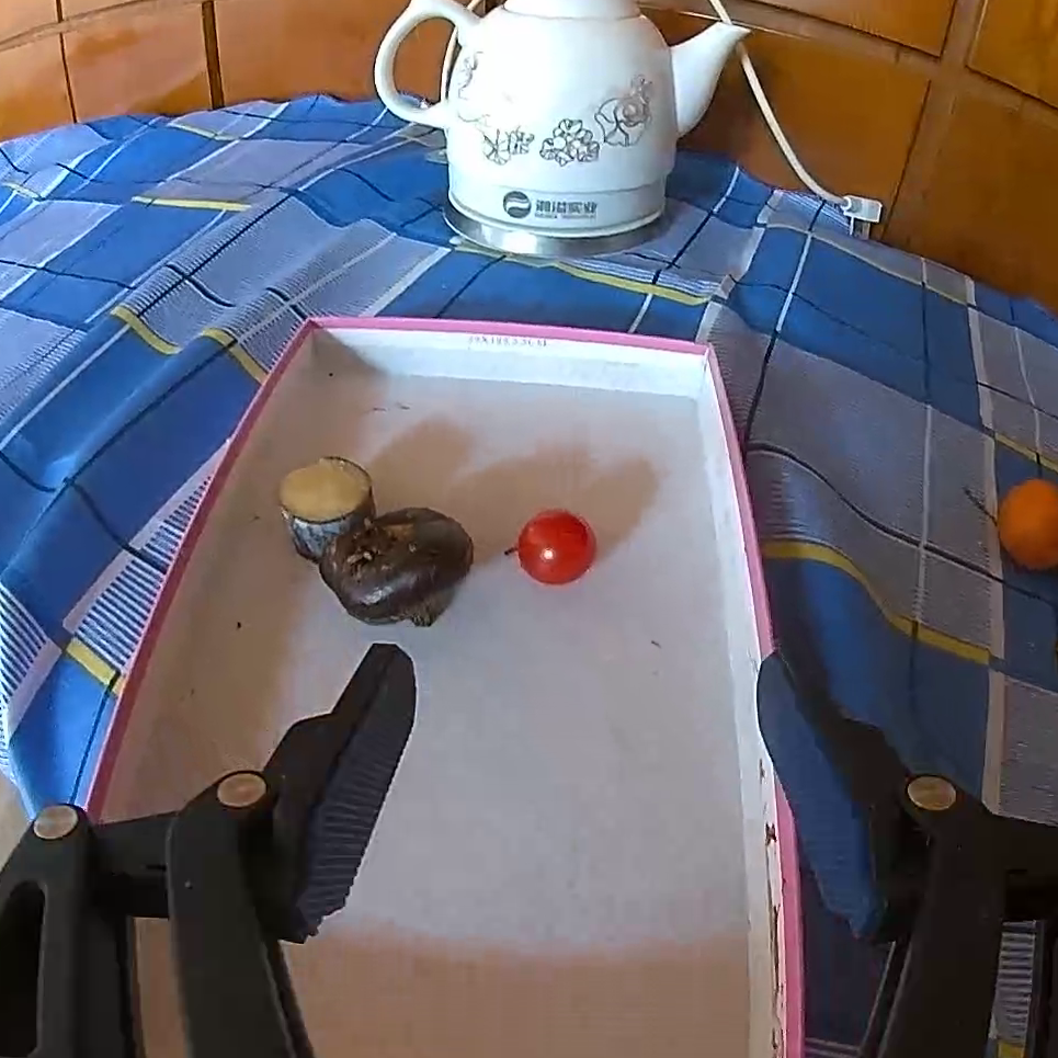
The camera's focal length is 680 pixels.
Which way should the wrist camera pan, right or left, to push the blue plaid cloth located at (74,473) out of the image soonest?
Answer: right
If I poke the blue plaid cloth located at (74,473) on its right side, will it slide toward the centre of the photo?
Answer: no
